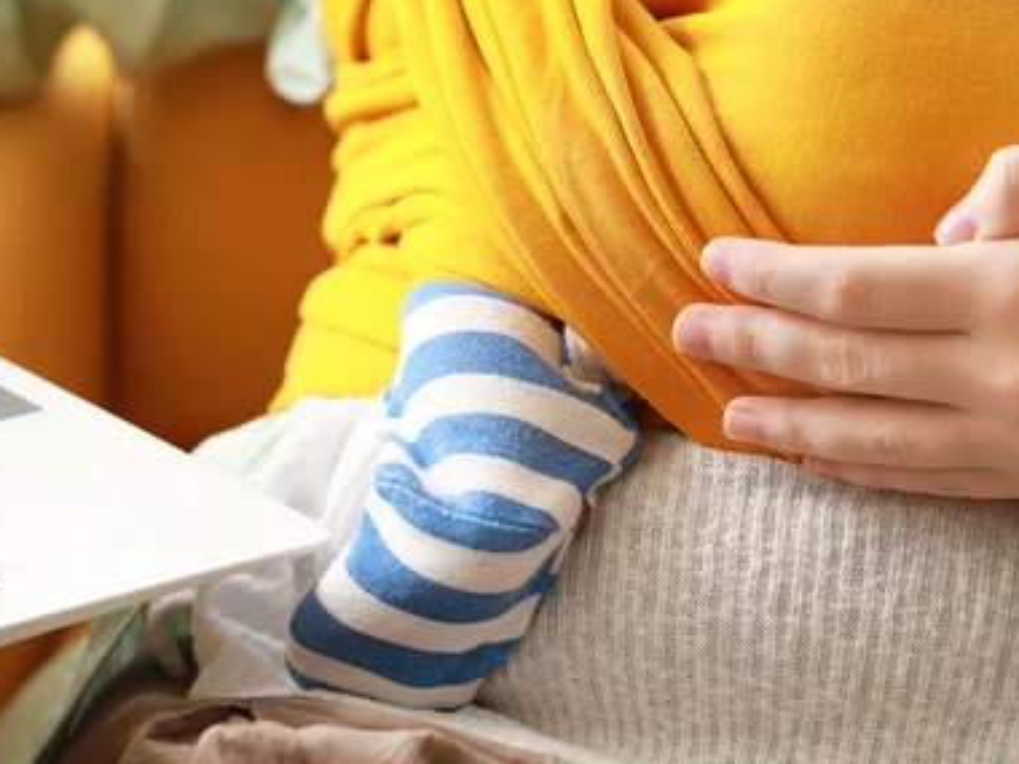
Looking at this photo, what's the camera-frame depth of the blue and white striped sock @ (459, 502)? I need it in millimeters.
roughly 668 millimeters
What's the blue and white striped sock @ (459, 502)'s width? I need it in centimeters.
roughly 4.6 centimeters
